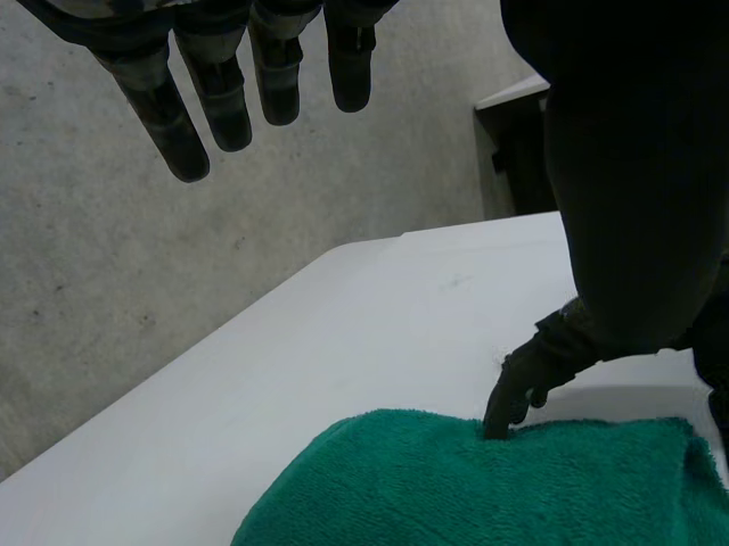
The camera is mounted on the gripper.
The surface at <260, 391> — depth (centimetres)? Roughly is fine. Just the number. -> 49
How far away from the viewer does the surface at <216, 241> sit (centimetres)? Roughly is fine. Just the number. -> 75
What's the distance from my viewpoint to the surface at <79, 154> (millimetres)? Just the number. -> 591
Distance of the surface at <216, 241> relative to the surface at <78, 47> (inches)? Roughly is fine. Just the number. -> 13
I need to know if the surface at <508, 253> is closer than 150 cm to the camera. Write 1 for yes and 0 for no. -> 1
